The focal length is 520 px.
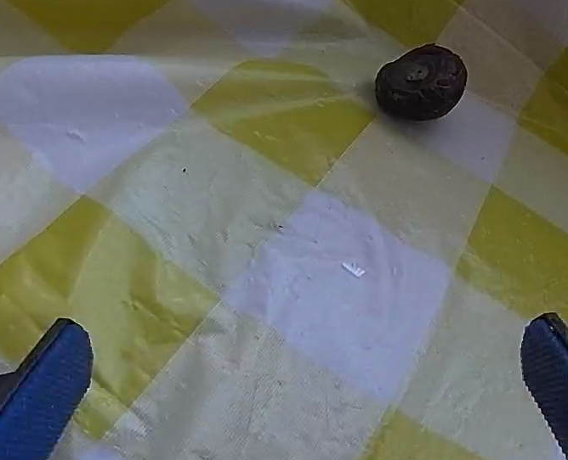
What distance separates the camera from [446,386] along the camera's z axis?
0.15m

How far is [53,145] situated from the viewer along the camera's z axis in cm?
16.5

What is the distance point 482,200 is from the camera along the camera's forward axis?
0.20 metres

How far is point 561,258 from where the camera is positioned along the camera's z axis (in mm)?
194

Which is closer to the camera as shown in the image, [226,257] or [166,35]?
[226,257]

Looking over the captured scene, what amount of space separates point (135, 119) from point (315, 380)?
10.9 centimetres

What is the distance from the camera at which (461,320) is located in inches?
6.52

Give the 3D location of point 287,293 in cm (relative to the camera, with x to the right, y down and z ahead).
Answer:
(0.1, 1.9, 15.8)

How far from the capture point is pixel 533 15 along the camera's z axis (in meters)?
0.23

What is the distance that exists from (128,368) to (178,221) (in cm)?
5.2

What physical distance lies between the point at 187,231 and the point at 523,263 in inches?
4.92

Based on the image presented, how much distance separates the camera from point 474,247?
0.19 m

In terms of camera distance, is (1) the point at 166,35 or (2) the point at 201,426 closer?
(2) the point at 201,426

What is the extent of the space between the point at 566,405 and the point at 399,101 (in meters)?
0.15

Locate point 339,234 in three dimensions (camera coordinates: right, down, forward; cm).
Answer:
(1.9, 0.2, 17.6)

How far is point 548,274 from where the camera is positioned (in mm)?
186

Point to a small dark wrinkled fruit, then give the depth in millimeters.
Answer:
(422, 83), 209 millimeters
